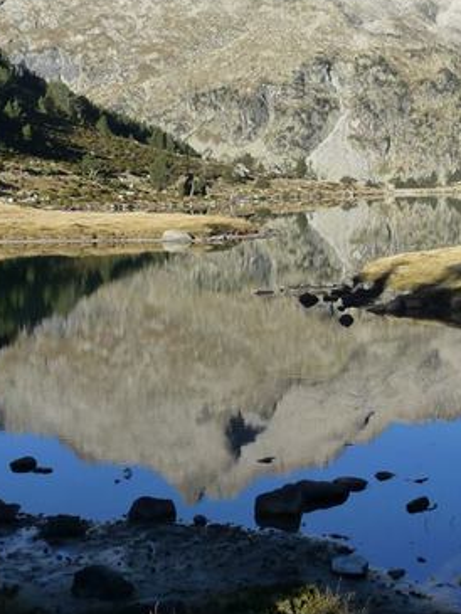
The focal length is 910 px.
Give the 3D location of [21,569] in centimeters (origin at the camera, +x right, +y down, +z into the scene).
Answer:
(-674, 847, 3063)

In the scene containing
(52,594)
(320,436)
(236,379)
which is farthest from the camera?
(236,379)

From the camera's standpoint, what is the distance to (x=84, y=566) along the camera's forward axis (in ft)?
101

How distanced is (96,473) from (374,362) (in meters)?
27.7

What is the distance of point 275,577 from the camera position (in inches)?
1146

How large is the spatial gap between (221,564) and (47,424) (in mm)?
25168

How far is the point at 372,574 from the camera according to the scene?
29.8m

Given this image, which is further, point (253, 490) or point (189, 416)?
point (189, 416)

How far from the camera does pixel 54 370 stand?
219ft

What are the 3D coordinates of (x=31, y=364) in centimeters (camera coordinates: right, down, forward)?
(-1456, 416, 6849)

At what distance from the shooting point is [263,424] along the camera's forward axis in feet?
172

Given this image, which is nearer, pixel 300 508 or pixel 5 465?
pixel 300 508

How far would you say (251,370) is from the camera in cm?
6640

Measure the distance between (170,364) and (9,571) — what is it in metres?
39.5

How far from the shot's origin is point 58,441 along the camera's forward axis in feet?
165

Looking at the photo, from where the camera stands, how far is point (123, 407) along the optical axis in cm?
5634

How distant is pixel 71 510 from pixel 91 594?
1130cm

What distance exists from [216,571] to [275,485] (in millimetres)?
11873

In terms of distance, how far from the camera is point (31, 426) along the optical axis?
53.3 m

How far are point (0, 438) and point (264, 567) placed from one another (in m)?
24.7

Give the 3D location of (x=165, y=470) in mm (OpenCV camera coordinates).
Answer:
(-3053, 7764, 44383)

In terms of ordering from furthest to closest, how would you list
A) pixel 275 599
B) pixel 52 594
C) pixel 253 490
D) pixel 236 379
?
pixel 236 379
pixel 253 490
pixel 52 594
pixel 275 599

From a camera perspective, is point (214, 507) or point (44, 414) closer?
point (214, 507)
